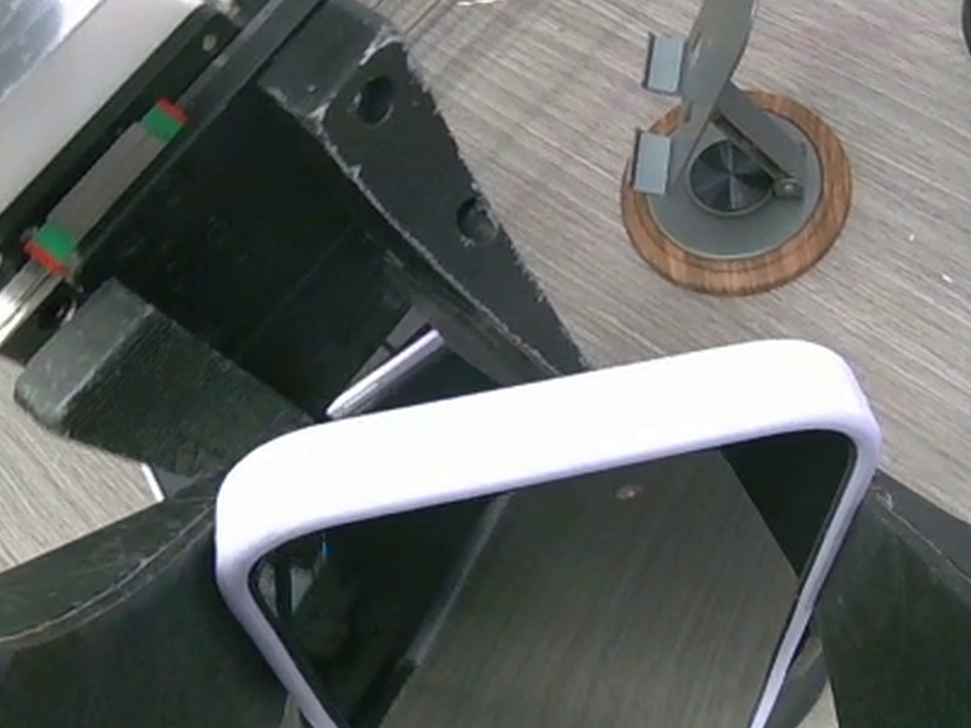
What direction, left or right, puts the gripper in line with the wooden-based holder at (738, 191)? Right
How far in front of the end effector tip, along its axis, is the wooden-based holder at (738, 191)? Roughly 8 inches
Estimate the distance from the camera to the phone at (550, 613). Roughly 5 inches
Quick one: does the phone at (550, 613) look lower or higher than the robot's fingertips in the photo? Lower
